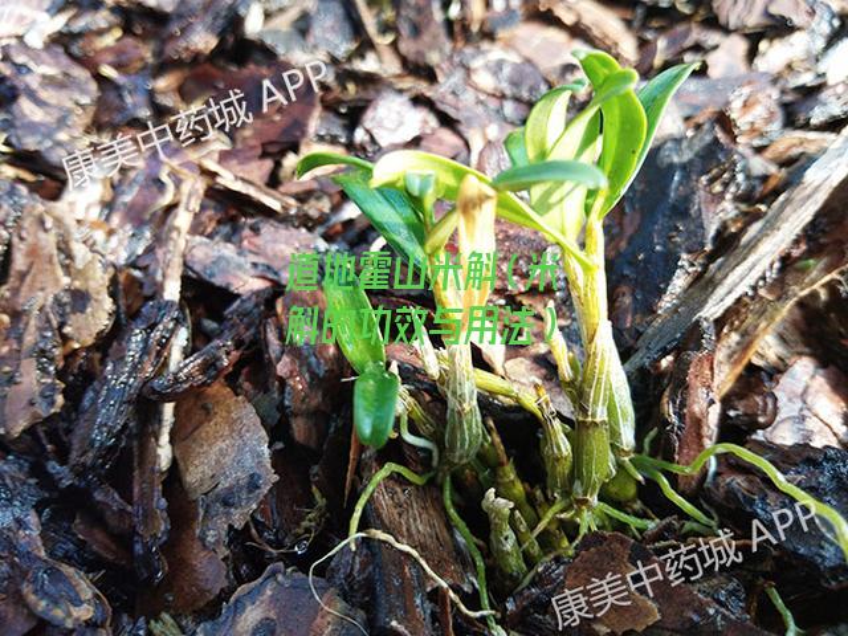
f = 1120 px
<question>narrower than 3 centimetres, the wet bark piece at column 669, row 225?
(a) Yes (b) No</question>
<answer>a</answer>
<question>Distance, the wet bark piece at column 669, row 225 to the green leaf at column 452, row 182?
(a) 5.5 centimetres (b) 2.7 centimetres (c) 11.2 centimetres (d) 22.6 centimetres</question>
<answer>a</answer>
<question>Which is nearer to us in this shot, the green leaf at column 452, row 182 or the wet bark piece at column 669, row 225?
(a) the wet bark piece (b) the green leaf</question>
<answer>b</answer>
